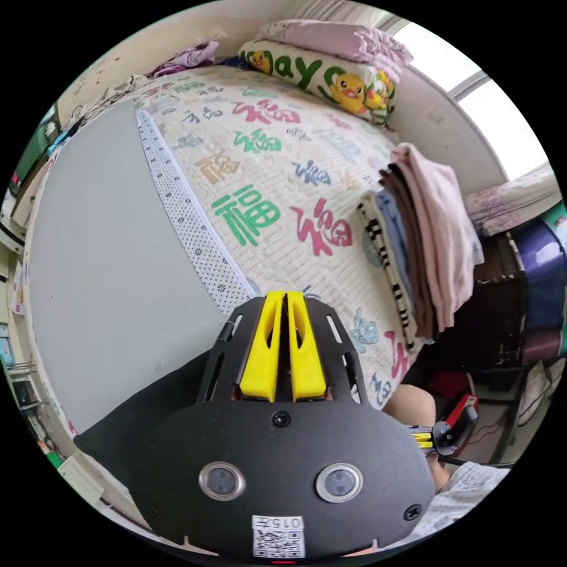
Operator: At what distance from the camera does the spot at pixel (331, 183) appear?
Robot: 324 mm.
Operator: At what distance from the camera does the spot at pixel (280, 234) appear?
Robot: 268 mm.
Operator: At what distance from the camera does the spot at pixel (335, 254) appear?
Robot: 293 mm.
Operator: At what distance from the camera does the spot at pixel (362, 312) appear?
Robot: 293 mm.
Operator: At what distance from the camera does the spot at pixel (381, 237) appear?
Robot: 312 mm.
Operator: At what distance from the camera does the spot at pixel (172, 161) appear?
Robot: 226 mm.
Operator: Distance of the spot at pixel (433, 316) from the lens?
Robot: 284 mm.
Operator: Estimate, in the real 3D scene, the distance from the spot at pixel (331, 183) to the spot at pixel (433, 316).
Robot: 384 mm.
